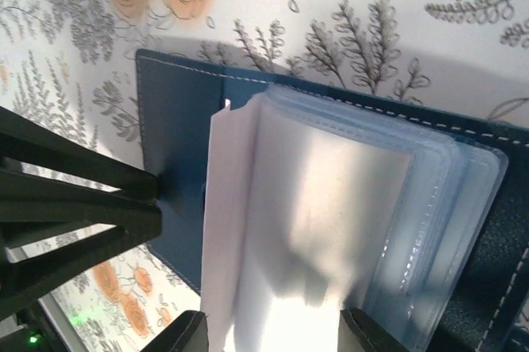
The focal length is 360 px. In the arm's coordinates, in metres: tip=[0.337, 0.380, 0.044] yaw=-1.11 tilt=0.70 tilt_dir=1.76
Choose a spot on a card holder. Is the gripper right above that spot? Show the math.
Card holder: at (186, 87)
Spot straight below the gripper: (310, 304)
Gap right in the image ≈ -0.069 m
Gap up in the image ≈ 0.066 m
Image right, in the arm's axes = (cos(yaw), sin(yaw)) = (cos(-1.11), sin(-1.11)) = (0.445, -0.896)
Image up, in the arm's axes = (-sin(yaw), cos(yaw)) = (0.896, 0.445)
Move = gap right × image right + gap up × image up = -0.069 × (0.445, -0.896) + 0.066 × (0.896, 0.445) = (0.028, 0.091) m
New position = tip + move = (0.337, 0.380) + (0.028, 0.091) = (0.365, 0.471) m
Distance to move = √(0.028² + 0.091²) = 0.095 m
Lined up (within 0.02 m)? 0.095 ≥ 0.02, so no
